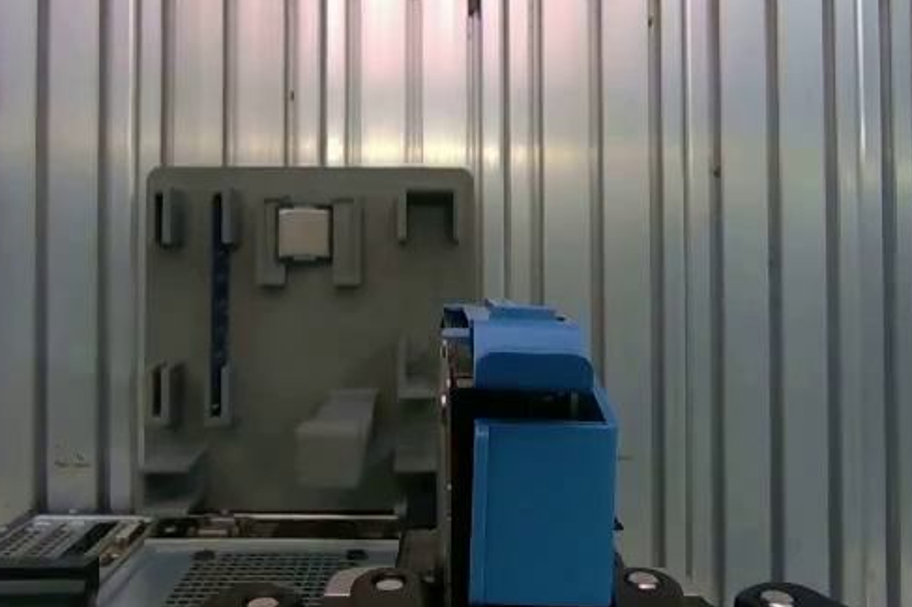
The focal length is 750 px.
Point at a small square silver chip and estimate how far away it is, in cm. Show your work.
Pixel: (304, 233)
Edges: (304, 207), (304, 261)
Apparent span = 261 − 207 = 54 px
Physical span ≈ 3.4 cm
Depth = focal length × physical span ÷ apparent span = 750 × 3.4 ÷ 54 = 47.2 cm
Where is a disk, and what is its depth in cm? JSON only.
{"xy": [538, 488], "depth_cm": 10.6}
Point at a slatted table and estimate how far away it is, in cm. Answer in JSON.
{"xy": [796, 163], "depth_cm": 49.8}
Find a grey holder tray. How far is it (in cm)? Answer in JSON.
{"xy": [338, 353], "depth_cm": 47.2}
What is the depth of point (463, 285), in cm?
48.0
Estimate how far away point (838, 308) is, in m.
0.497
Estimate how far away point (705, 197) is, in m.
0.495
